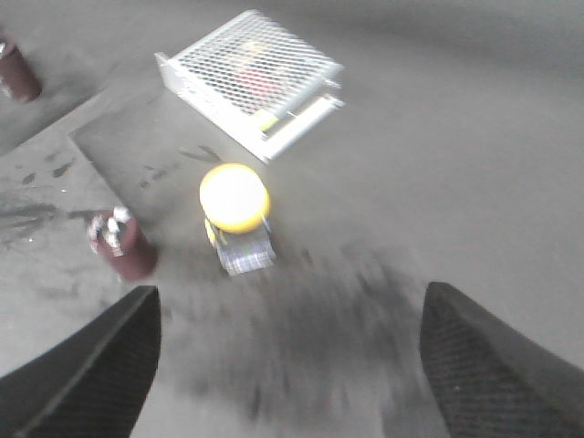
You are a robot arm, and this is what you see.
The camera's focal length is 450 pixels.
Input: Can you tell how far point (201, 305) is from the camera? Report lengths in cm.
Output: 31.4 centimeters
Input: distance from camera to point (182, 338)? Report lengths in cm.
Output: 30.3 centimeters
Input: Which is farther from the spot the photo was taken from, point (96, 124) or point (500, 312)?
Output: Point (96, 124)
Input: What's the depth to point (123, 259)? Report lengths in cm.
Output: 28.7 centimeters
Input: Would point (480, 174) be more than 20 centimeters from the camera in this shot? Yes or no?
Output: Yes
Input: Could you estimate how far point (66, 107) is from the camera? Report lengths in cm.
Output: 40.1 centimeters
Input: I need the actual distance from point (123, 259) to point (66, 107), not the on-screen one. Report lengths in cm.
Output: 19.0 centimeters
